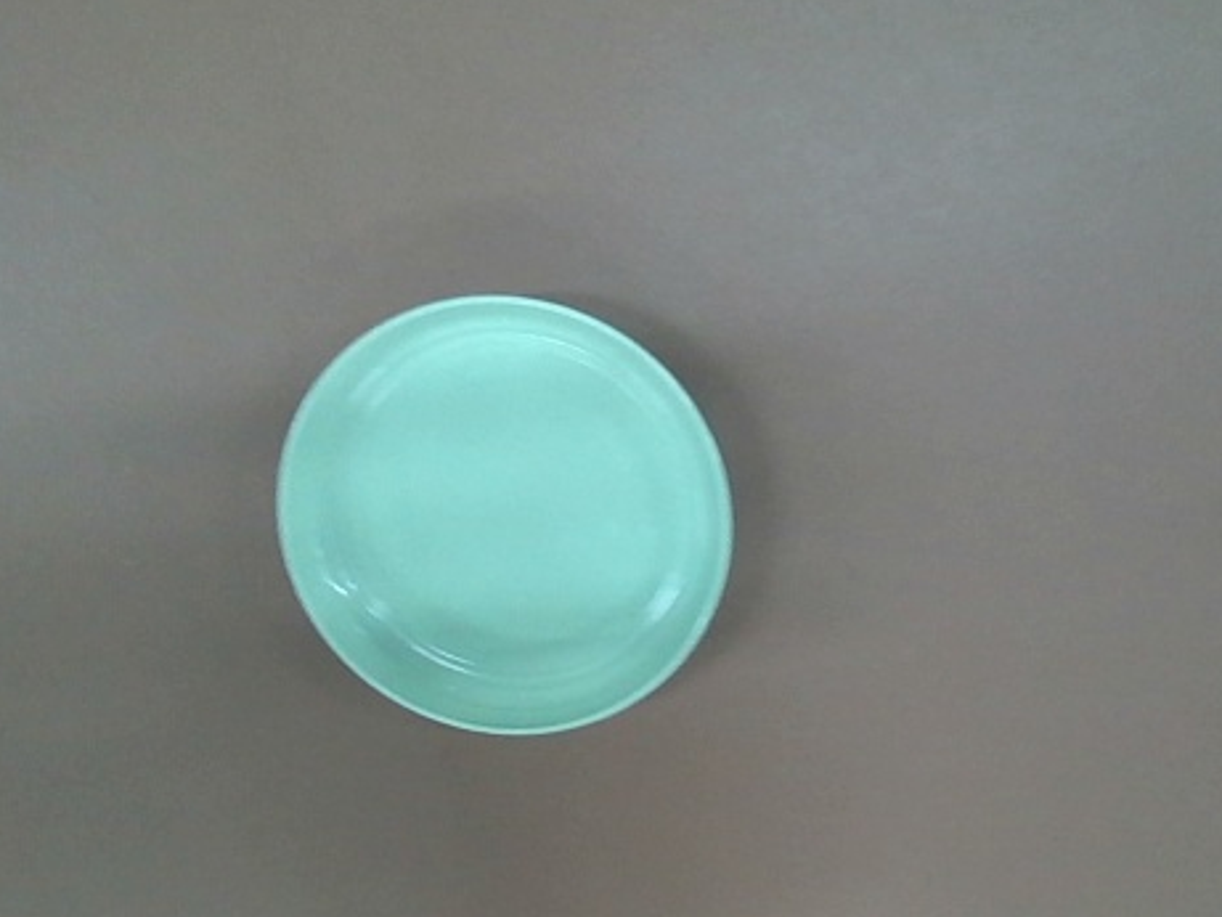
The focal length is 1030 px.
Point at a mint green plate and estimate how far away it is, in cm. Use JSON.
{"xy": [504, 507], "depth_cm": 47.0}
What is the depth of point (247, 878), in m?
0.54
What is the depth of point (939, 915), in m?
0.54
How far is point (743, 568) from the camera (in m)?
0.48
